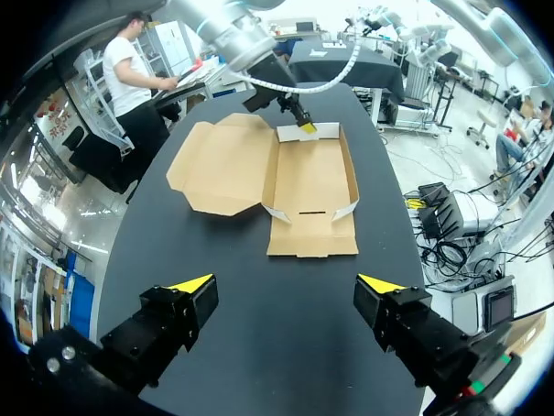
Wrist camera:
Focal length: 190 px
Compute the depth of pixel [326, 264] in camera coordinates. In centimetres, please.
approximately 27.6 centimetres
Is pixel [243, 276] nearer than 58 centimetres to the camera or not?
yes
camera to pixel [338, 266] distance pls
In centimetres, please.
approximately 27.1 centimetres
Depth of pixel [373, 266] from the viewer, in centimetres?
approximately 25.8 centimetres
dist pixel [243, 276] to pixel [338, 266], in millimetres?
approximately 149 millimetres
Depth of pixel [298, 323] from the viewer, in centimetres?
approximately 23.5 centimetres
